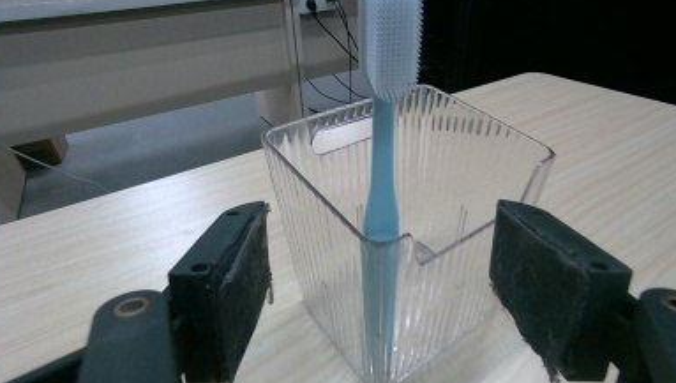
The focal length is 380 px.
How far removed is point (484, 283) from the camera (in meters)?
0.194

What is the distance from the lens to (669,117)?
1.410 feet

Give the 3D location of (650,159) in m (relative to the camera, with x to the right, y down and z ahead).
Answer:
(0.304, -0.031, 0.360)

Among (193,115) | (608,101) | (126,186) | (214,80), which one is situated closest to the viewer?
(608,101)

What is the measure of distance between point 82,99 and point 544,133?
1.564m

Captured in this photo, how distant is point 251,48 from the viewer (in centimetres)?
157.1

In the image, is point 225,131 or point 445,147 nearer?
point 445,147

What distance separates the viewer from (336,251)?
0.514 ft

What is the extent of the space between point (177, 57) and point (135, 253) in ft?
4.544

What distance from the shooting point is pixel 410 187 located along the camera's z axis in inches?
10.22

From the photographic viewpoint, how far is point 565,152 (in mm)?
382

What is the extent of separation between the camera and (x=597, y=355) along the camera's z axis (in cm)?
6.8

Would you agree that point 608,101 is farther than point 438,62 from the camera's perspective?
No

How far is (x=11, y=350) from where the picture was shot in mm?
239

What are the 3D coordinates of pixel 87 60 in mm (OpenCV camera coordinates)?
(-877, -457, 1374)

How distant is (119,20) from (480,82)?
129.3 centimetres

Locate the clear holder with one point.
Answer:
(472,165)

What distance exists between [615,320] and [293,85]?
175.2cm
